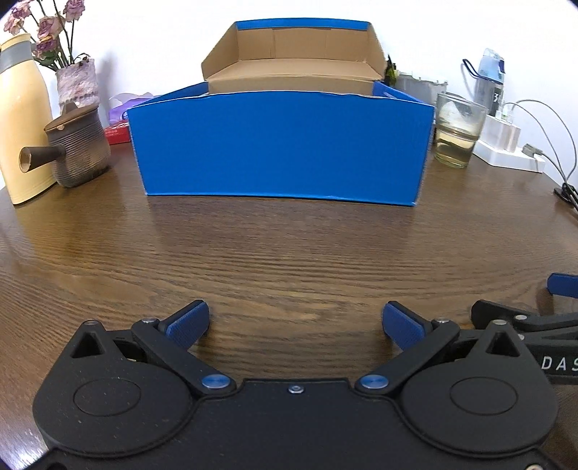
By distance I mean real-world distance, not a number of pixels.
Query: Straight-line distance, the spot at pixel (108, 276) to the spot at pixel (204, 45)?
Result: About 56.9 cm, straight-line.
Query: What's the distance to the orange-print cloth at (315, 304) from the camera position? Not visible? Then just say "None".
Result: None
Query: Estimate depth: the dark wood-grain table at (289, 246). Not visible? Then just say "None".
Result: I'd say 20.1 cm.
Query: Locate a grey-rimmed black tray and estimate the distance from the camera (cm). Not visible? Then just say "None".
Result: None
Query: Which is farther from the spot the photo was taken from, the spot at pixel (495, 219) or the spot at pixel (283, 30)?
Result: That's the spot at pixel (283, 30).
